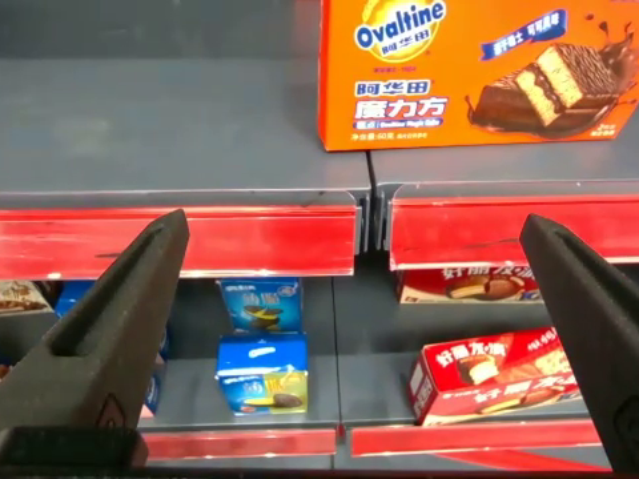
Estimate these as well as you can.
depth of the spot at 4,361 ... 528 millimetres
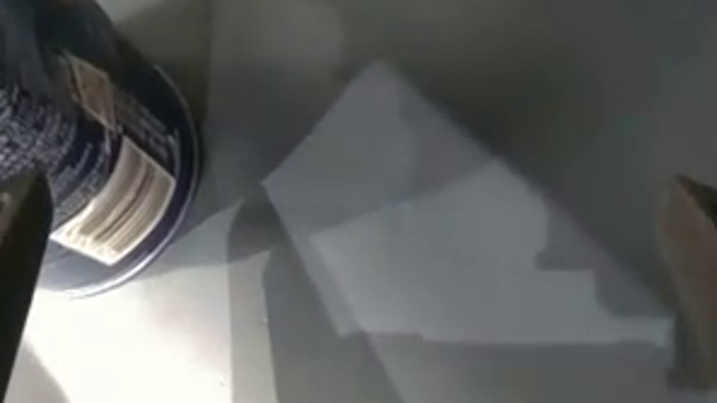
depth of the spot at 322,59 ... 213 millimetres
